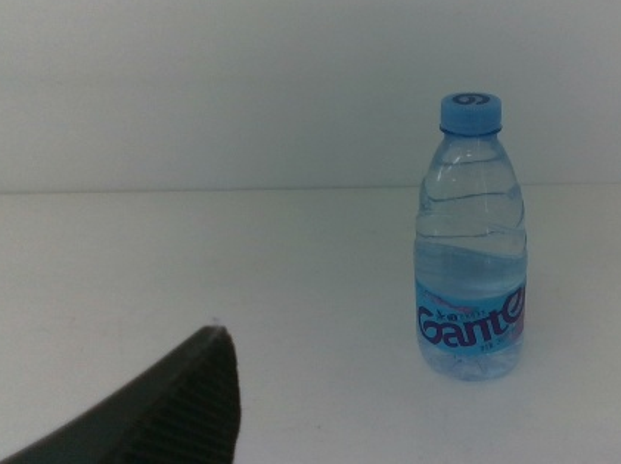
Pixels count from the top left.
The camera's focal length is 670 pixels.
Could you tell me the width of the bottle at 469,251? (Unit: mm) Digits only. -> 61
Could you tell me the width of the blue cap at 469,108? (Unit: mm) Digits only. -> 30
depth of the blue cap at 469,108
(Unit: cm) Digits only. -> 33.7
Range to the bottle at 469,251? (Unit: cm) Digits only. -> 35.7
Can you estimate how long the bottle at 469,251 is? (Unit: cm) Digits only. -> 16.3
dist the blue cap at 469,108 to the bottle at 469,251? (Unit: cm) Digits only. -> 7.7
